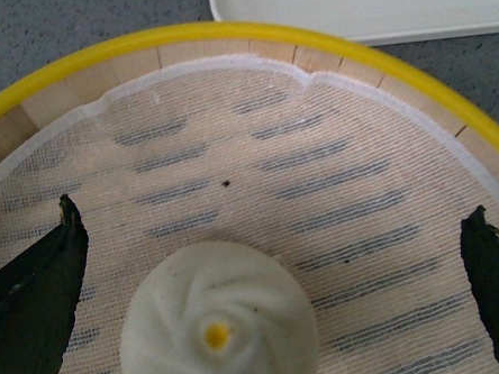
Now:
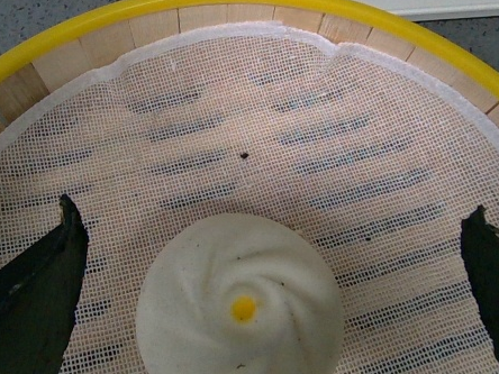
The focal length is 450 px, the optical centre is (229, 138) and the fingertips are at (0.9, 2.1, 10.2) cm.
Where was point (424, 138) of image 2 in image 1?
[399, 161]
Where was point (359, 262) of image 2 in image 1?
[337, 284]
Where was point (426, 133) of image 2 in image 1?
[401, 155]
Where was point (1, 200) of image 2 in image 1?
out of view
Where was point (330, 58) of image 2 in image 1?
[306, 87]
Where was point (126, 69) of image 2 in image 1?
[111, 104]
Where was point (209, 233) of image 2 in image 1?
[186, 263]
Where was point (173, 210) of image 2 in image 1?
[158, 239]
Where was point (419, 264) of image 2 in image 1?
[397, 285]
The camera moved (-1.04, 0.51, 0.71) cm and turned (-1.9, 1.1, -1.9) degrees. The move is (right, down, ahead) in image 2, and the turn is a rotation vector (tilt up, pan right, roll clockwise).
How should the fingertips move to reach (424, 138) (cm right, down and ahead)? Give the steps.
Same point in image 1: (399, 161)
Lens distortion: small
With the camera's turn undone = (399, 161) rotated by (1.9, -1.1, 1.9) degrees = (388, 151)
Parallax in x = 388 - 424 = -36 px
Pixels from centre = 388 - 229 = 159 px
Depth = (focal length × move right - pixels from centre × move ahead) / parallax = (450 × (-1.04) - 159 × 0.71) / (-36) = (-468 - 112.89) / (-36) = -580.89 / (-36) = 16.1 cm
Right of the camera = (x - centre x) × depth / focal length = (424 - 229) × 16.1 / 450 = 7.0 cm
Down from the camera = (y - centre y) × depth / focal length = (138 - 138) × 16.1 / 450 = 0.0 cm
Offset = (right, down, depth) - fingertips = (7.0, 0.0, 16.1) - (0.9, 2.1, 10.2) = (6.1, -2.1, 5.9) cm
If I closed now, would that point be between the fingertips? no
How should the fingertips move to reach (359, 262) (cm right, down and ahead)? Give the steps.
Same point in image 1: (337, 284)
Lens distortion: small
With the camera's turn undone = (337, 284) rotated by (1.9, -1.1, 1.9) degrees = (322, 270)
Parallax in x = 322 - 359 = -37 px
Pixels from centre = 322 - 229 = 93 px
Depth = (focal length × move right - pixels from centre × move ahead) / parallax = (450 × (-1.04) - 93 × 0.71) / (-37) = (-468 - 66.03) / (-37) = -534.03 / (-37) = 14.4 cm
Right of the camera = (x - centre x) × depth / focal length = (359 - 229) × 14.4 / 450 = 4.2 cm
Down from the camera = (y - centre y) × depth / focal length = (262 - 138) × 14.4 / 450 = 4.0 cm
Offset = (right, down, depth) - fingertips = (4.2, 4.0, 14.4) - (0.9, 2.1, 10.2) = (3.3, 1.9, 4.2) cm
If I closed now, would that point be between the fingertips? no
